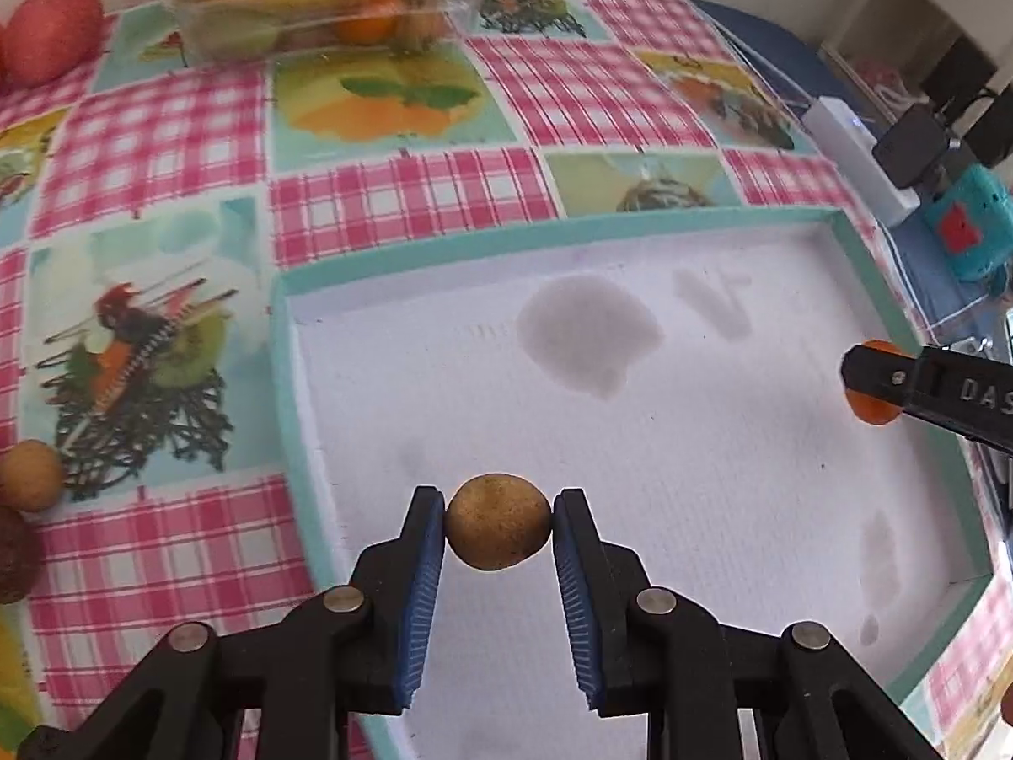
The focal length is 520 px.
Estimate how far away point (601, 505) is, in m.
0.168
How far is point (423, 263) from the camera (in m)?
0.171
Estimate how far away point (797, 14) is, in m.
0.429
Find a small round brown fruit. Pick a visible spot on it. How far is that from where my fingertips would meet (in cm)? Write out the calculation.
Where the fingertips would meet: at (491, 500), depth ≈ 13.1 cm
Small round brown fruit: at (500, 519), depth ≈ 11.5 cm
Ahead = object depth - fingertip depth = 11.5 - 13.1 = -1.6 cm
Right of the fingertips ≈ 0.2 cm
Down from the fingertips ≈ 0.0 cm
Distance = √(ahead² + right² + down²) = √((-1.6)² + 0.2² + 0.0²) = 1.6 cm
